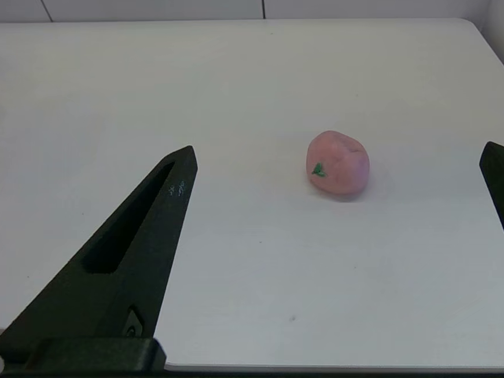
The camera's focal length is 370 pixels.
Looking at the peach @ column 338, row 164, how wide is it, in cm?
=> approximately 5.6 cm
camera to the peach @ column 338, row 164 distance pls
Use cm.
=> approximately 31.5 cm
